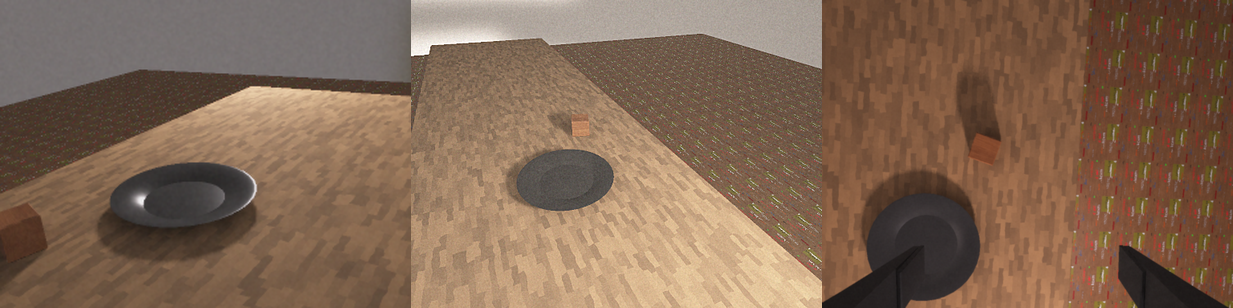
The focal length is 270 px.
[request] Which of the plate at <933, 231> or the spot at <1175, 254> is the shorter distance from the camera?
A. the spot at <1175, 254> B. the plate at <933, 231>
[reply] B.
[request] Is the cube at <984, 149> further away from the camera than the spot at <1126, 2>?
A. No B. Yes
[reply] A.
[request] Figure out whether the spot at <1016, 65> or the spot at <1138, 260> is nearer the camera.
A. the spot at <1138, 260> B. the spot at <1016, 65>
[reply] A.
[request] What's the distance to the spot at <1134, 112> from the camera position?
A. 0.33 m B. 1.33 m C. 2.68 m D. 0.66 m
[reply] B.
[request] What's the straight distance from the spot at <1195, 154> over to the cube at <984, 149>?
A. 1.33 m B. 2.33 m
[reply] A.
